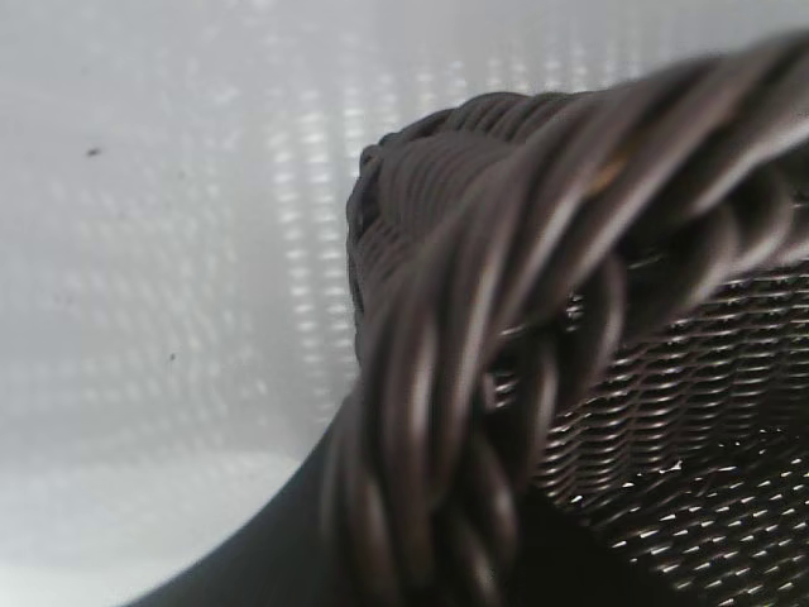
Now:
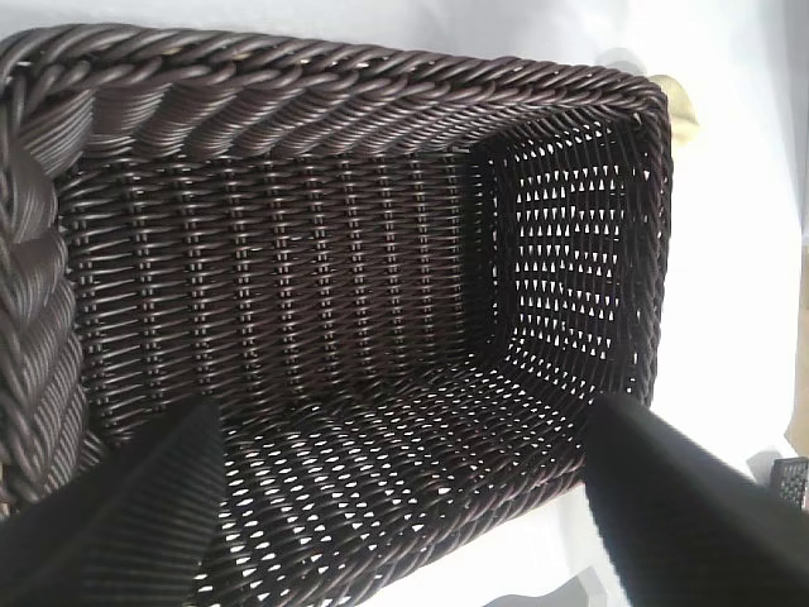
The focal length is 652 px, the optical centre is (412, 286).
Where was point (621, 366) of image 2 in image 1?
out of view
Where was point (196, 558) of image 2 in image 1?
on the gripper
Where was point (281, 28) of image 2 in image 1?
out of view
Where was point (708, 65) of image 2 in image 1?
out of view
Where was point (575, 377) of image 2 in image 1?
out of view
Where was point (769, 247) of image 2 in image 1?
out of view
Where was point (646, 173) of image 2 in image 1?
out of view
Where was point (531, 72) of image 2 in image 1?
out of view
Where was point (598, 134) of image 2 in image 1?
out of view
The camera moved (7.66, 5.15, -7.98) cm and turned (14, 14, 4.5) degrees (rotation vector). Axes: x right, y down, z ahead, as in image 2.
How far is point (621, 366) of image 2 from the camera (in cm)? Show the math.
Same point in image 1: out of view, so can't triangulate
Depth by eye ≈ 32.8 cm
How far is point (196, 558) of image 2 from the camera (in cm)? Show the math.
Same point in image 1: it moves with the camera, so can't triangulate
Depth by eye ≈ 10.5 cm
